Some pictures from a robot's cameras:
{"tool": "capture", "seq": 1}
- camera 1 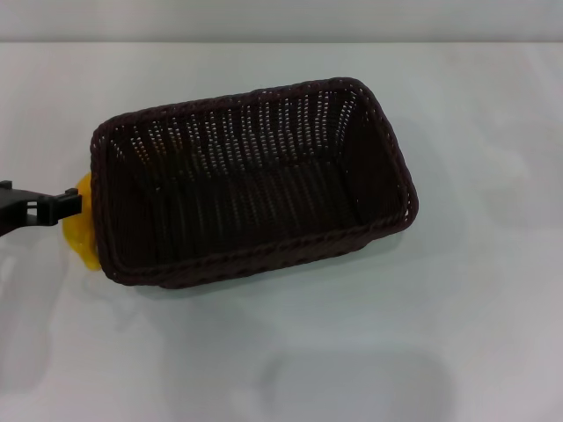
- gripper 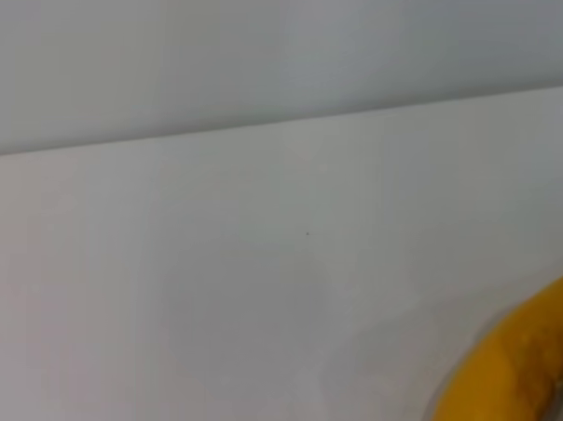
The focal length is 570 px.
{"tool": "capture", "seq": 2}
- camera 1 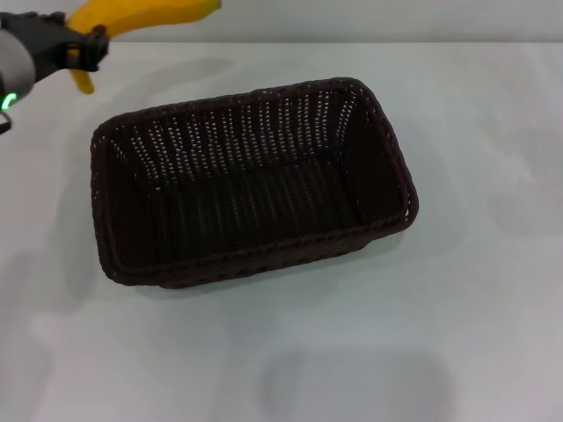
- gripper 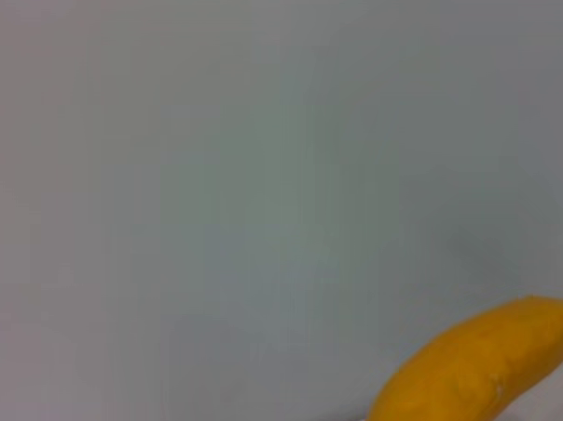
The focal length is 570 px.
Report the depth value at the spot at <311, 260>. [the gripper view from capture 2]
around 0.387 m

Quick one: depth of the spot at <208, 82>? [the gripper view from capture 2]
around 0.317 m

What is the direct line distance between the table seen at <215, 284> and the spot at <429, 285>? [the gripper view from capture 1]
around 0.123 m

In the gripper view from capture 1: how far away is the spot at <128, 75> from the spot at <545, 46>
around 0.329 m

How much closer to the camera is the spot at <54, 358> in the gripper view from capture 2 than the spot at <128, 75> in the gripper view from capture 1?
0.062 m

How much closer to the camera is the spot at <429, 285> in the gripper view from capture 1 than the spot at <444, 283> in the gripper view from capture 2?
0.108 m

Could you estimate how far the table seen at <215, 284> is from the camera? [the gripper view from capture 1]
around 0.334 m

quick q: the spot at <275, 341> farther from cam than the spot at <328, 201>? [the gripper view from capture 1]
nope

